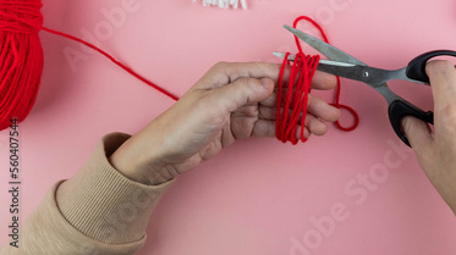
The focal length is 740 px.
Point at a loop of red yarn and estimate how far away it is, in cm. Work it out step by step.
Position in the image: (301, 92)
Edge pixels: (296, 143), (307, 16)
Size in the image = sqrt((307 - 296)^2 + (143 - 16)^2) = 127 px
Real size: about 9.9 cm
Depth = focal length * real size / size in the image = 740 * 9.9 / 127 = 57.7 cm
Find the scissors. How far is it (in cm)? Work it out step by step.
Position in the image: (379, 77)
Edge pixels: (274, 53), (430, 111)
Size in the image = sqrt((430 - 274)^2 + (111 - 53)^2) = 166 px
Real size: about 12.9 cm
Depth = focal length * real size / size in the image = 740 * 12.9 / 166 = 57.5 cm
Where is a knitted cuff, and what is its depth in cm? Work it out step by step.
Position in the image: (108, 198)
Edge pixels: (83, 166), (139, 238)
Size in the image = sqrt((139 - 83)^2 + (238 - 166)^2) = 91 px
Real size: about 6.9 cm
Depth = focal length * real size / size in the image = 740 * 6.9 / 91 = 56.1 cm
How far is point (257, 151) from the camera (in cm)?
62.8
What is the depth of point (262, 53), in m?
0.628
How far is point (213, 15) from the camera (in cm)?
63.2
